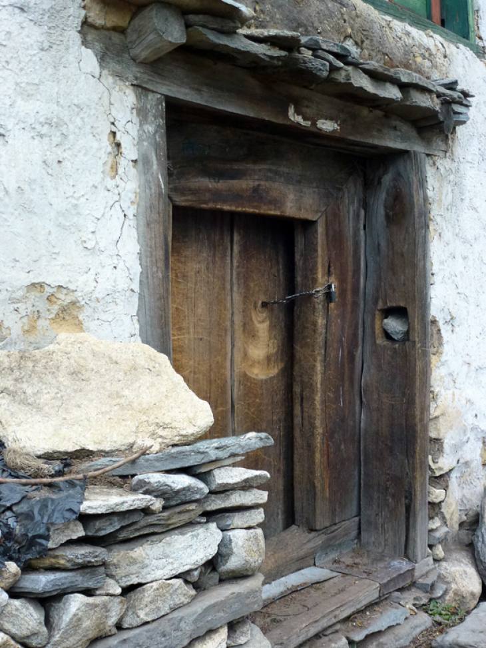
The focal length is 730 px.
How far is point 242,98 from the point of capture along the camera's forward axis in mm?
2439

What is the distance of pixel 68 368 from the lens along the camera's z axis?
1.88 meters

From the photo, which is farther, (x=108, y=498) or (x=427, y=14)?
(x=427, y=14)

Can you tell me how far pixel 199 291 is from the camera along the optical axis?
111 inches

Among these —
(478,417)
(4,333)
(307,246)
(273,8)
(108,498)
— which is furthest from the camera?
(478,417)

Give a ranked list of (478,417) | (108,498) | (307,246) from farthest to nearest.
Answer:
(478,417) → (307,246) → (108,498)

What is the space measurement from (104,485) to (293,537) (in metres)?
1.62

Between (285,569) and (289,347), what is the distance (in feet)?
3.08

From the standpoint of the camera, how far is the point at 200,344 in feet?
9.30

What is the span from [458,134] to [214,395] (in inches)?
68.9

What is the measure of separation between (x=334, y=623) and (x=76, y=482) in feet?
5.39

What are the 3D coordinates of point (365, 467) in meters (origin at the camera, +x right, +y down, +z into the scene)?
(0.57, 0.66, 3.36)

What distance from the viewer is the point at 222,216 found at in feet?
9.50

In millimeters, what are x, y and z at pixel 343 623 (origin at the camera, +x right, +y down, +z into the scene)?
(401, 1191, 2889)

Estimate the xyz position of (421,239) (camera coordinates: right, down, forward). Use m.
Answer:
(0.79, -0.37, 3.20)

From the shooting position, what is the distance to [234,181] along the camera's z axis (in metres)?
2.72

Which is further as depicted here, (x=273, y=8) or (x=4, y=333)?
(x=273, y=8)

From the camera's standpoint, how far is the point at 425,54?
3.27 metres

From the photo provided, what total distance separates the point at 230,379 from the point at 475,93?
1.95 meters

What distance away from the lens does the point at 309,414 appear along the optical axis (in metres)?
3.14

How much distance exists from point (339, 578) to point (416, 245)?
57.9 inches

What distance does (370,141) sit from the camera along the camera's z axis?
9.74 ft

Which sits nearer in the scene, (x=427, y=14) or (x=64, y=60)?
(x=64, y=60)
